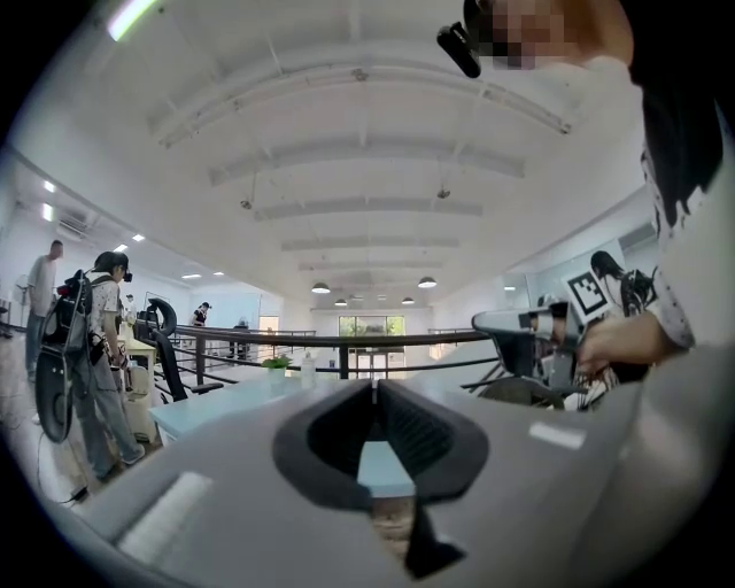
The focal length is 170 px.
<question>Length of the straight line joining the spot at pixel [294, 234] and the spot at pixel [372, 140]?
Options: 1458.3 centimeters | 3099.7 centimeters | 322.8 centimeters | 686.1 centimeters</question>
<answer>322.8 centimeters</answer>
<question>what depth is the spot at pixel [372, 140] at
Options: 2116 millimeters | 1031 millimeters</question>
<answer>2116 millimeters</answer>
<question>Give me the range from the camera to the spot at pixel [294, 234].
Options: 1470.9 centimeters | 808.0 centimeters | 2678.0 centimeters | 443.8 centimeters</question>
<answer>443.8 centimeters</answer>
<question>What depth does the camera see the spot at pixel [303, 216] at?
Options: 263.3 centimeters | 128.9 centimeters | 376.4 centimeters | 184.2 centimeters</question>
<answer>376.4 centimeters</answer>
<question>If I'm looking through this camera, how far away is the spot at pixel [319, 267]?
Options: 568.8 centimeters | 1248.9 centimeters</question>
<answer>568.8 centimeters</answer>
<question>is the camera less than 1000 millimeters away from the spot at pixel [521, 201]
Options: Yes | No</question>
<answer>No</answer>
